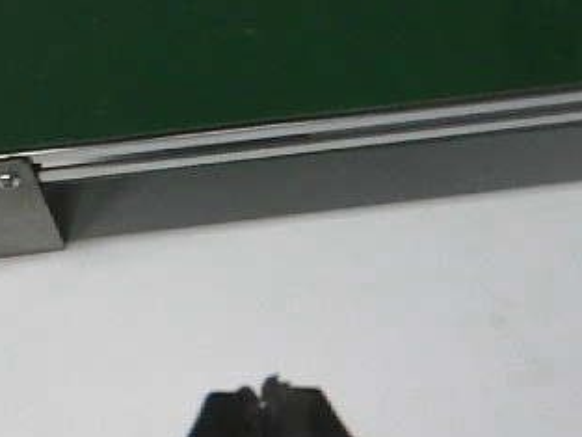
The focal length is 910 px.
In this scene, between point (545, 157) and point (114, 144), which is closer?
point (114, 144)

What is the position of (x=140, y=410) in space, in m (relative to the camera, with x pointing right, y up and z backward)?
(-0.056, -0.071, -0.338)

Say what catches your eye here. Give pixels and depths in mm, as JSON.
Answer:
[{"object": "white worktop", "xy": [443, 359], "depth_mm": 353}]

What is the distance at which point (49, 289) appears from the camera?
35.8 cm

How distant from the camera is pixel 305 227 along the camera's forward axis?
1.234 ft

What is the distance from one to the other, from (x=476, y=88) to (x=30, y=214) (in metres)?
0.167

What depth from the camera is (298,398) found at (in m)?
0.108

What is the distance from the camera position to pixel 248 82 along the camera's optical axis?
1.053ft

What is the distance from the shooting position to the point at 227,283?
36.3cm

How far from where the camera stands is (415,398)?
0.345m

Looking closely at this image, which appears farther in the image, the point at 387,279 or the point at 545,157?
the point at 545,157

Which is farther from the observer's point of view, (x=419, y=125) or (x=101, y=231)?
(x=101, y=231)

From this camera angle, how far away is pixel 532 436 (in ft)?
1.117

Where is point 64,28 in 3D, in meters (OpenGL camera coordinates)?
(-0.081, 0.068, -0.329)

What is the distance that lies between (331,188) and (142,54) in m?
0.103

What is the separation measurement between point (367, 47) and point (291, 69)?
2.9cm

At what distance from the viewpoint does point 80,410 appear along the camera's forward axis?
33.7 centimetres

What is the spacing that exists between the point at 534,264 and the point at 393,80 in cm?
10.4
